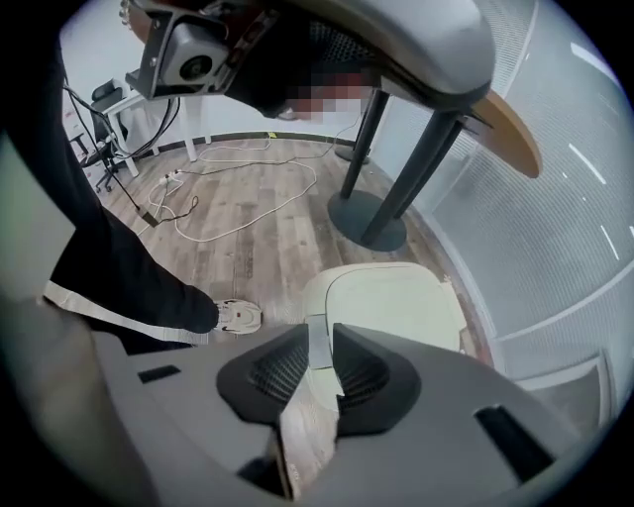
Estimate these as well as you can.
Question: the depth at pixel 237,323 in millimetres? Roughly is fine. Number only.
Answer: 439

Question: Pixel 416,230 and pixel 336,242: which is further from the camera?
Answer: pixel 416,230

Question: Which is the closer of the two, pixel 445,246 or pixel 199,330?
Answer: pixel 199,330

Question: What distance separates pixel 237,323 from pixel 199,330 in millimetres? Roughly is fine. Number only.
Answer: 125

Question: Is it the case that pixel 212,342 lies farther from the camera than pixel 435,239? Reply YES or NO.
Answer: NO.

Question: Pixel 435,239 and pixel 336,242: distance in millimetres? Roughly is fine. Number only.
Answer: 820

